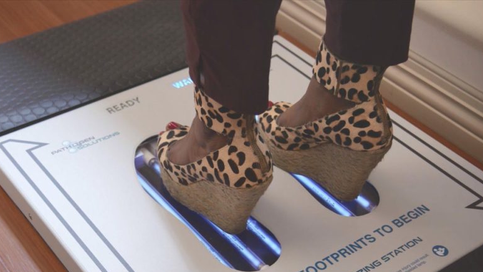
the ankle strap with leopard print at 346,76 depth from viewpoint - 1.41 m
closer: the spot at pixel 157,264 or the spot at pixel 63,112 - the spot at pixel 157,264
depth of the leopard print wedge sandal at 336,132 - 1.47 m
the ankle strap with leopard print at 346,76 ↔ the leopard print wedge sandal at 336,132 distance - 0.10 m
the spot at pixel 301,232 to the spot at pixel 63,112 dist - 0.47 m
the spot at pixel 280,221 depth value - 1.56 m
